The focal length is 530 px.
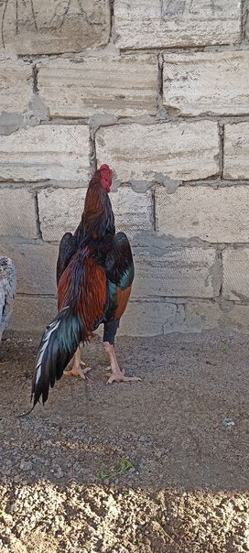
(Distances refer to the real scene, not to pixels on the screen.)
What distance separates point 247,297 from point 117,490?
5.80 feet

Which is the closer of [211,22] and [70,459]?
[70,459]

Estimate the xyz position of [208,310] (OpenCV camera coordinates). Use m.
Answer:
(0.58, 0.24, 3.72)

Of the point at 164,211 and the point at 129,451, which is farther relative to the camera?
the point at 164,211

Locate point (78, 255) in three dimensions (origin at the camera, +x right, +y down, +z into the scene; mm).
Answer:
(-268, -120, 3076)

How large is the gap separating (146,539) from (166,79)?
259 centimetres

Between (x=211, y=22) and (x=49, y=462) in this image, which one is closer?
(x=49, y=462)

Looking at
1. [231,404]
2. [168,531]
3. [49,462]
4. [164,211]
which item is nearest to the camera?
[168,531]

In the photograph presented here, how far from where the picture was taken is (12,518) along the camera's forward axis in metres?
2.16

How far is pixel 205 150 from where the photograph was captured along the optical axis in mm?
3428

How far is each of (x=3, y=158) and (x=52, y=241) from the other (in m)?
0.67

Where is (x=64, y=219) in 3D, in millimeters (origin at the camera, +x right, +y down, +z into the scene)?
(-417, -399, 3684)

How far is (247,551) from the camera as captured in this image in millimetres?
1986

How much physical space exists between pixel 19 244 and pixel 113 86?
128 centimetres

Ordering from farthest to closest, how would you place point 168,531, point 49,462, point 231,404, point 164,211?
point 164,211 → point 231,404 → point 49,462 → point 168,531

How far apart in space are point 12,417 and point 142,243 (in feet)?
4.71

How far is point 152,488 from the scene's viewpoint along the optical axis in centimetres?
230

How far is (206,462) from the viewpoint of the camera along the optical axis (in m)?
2.46

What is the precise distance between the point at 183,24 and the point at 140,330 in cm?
206

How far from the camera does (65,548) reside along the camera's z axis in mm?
2013

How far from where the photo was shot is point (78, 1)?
10.8 ft

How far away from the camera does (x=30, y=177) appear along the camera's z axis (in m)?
3.66

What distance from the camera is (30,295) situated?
3877 millimetres
